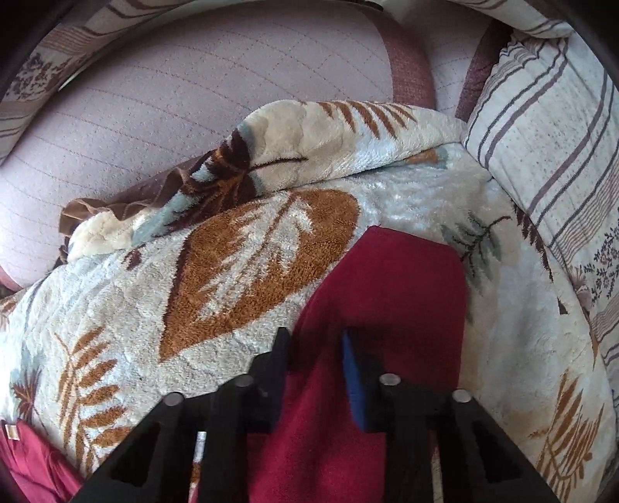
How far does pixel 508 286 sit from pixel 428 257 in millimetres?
76

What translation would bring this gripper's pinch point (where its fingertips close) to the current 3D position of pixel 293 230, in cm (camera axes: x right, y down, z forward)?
(-1.4, -6.8, 3.8)

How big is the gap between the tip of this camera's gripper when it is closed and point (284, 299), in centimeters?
3.0

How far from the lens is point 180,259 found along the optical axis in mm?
152

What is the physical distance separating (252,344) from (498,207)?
9.35 inches

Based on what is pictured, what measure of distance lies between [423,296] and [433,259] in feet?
0.089

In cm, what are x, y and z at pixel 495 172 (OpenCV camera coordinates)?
(19.7, -11.0, 18.2)

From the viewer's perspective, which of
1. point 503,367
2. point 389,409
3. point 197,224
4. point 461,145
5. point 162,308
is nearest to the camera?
point 389,409

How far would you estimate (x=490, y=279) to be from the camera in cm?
13.4

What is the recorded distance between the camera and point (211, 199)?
0.157m

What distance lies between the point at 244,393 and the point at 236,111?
21.8 cm

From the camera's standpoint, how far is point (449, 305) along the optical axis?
11.1 cm

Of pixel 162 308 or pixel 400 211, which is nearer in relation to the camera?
pixel 162 308

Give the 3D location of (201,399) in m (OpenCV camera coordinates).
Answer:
(-0.039, 0.044, 0.070)

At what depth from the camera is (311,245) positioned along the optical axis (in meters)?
0.160

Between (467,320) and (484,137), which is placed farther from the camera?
(484,137)

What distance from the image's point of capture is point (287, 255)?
157 millimetres

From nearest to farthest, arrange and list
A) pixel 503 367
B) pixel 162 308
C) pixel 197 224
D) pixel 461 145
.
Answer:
pixel 503 367
pixel 162 308
pixel 197 224
pixel 461 145

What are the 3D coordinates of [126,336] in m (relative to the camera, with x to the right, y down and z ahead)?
(-0.129, 0.043, 0.126)

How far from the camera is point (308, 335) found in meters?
0.115

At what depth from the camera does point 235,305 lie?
140mm

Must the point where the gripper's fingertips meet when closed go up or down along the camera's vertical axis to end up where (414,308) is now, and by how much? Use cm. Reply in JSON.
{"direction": "up", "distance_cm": 1.9}

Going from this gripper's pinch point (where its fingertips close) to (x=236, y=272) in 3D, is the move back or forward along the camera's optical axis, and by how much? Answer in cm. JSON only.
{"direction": "forward", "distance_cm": 2.2}

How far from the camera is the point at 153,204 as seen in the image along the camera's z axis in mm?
152

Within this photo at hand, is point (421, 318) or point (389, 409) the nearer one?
point (389, 409)

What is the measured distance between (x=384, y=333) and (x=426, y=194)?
0.450ft

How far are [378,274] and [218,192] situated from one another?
122 mm
